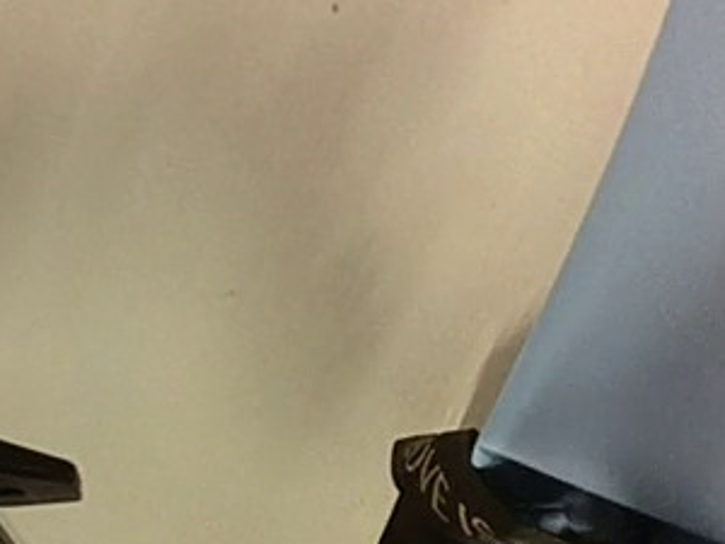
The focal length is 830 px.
When the point at column 18, row 189 and the point at column 269, row 88 are compared by camera distance, the farther is the point at column 18, row 189.
The point at column 136, row 10 has a depth from the camera of 36 cm.
Checking the point at column 383, row 204 against the point at column 129, row 211, the one with less depth is the point at column 383, row 204.
